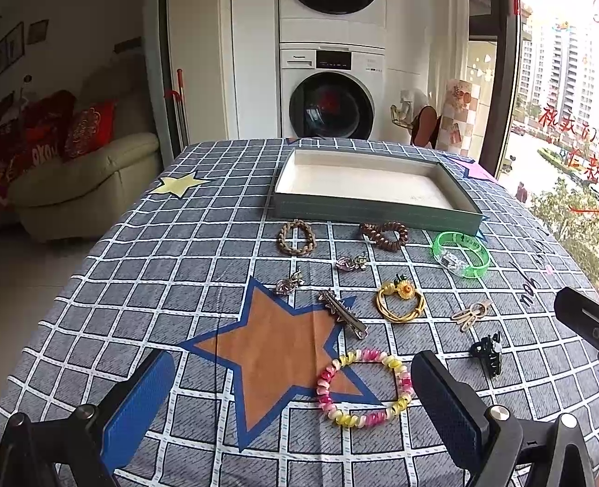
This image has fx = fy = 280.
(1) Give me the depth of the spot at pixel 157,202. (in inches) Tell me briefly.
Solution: 17 inches, roughly.
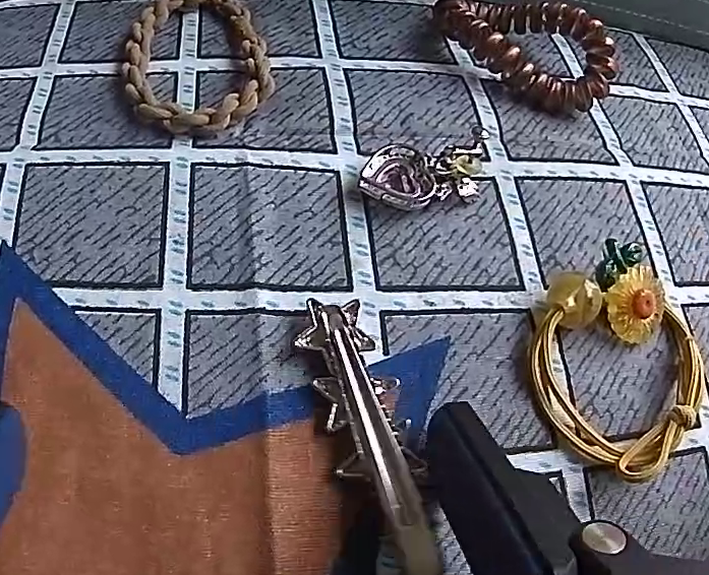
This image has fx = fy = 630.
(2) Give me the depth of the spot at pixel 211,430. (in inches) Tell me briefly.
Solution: 5 inches, roughly.
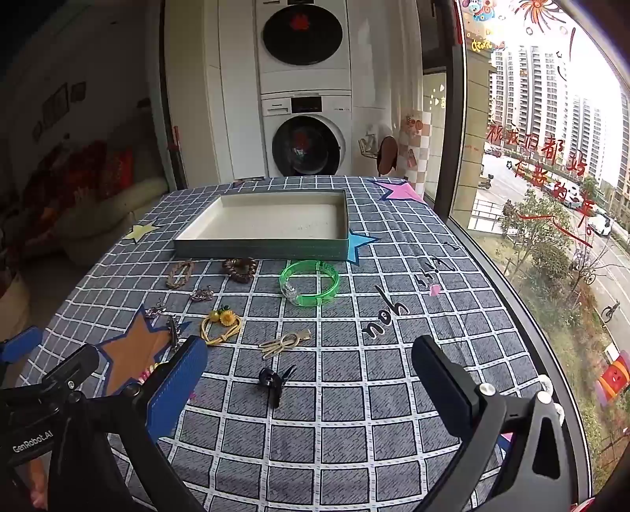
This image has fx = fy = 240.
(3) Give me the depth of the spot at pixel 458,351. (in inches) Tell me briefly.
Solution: 8 inches, roughly.
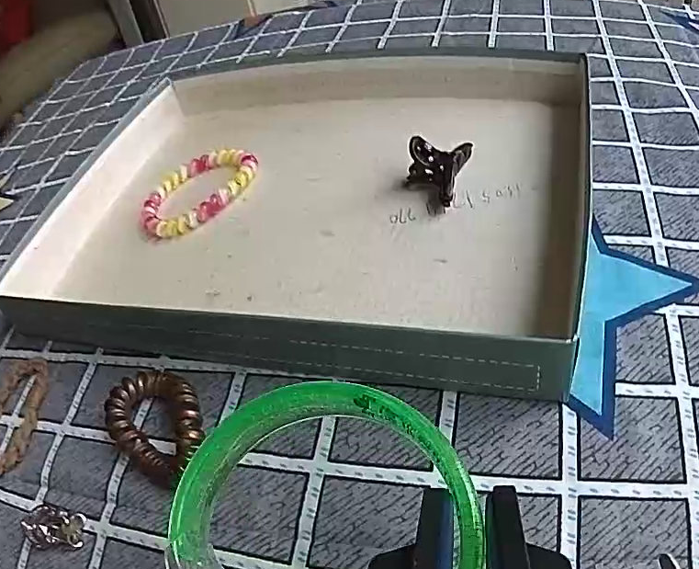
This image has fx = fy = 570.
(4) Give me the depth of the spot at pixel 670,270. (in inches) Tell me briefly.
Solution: 8 inches, roughly.
